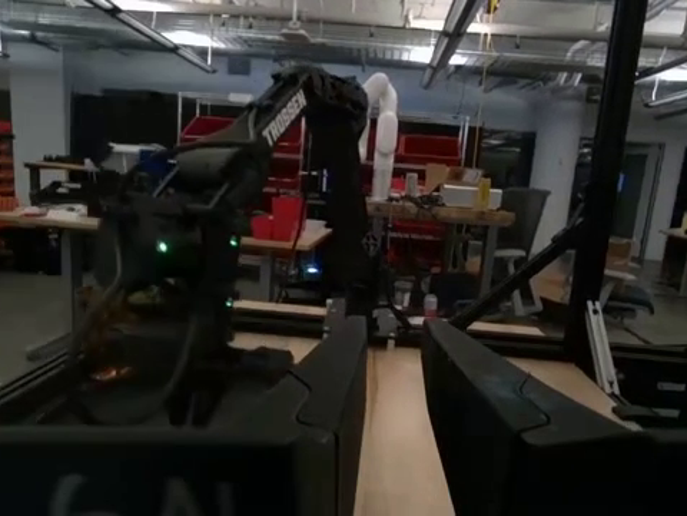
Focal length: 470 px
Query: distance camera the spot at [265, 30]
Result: ~4.93m.
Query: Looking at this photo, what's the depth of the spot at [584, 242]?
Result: ~0.74m.
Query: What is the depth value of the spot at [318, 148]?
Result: ~0.67m.
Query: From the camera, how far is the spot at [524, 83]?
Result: ~5.09m.
